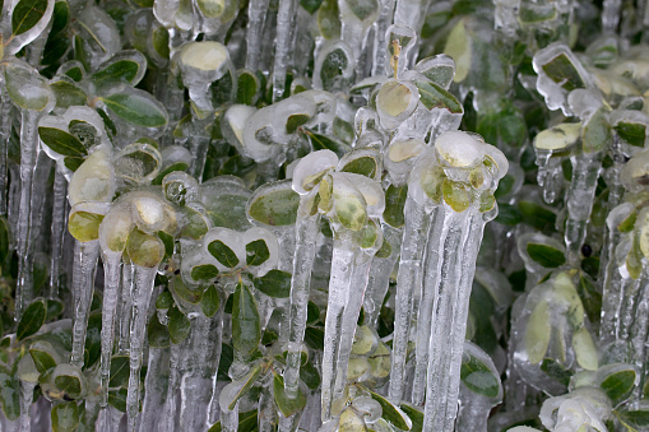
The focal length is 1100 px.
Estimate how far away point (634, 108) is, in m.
0.757
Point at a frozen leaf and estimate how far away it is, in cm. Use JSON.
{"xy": [245, 321], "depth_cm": 65.4}
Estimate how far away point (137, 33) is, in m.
0.759
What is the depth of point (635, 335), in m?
0.729
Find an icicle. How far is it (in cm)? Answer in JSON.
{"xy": [26, 207], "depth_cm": 72.0}
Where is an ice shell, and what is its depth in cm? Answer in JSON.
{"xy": [93, 179], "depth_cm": 65.0}
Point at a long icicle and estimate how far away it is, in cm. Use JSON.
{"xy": [406, 289], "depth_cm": 64.3}
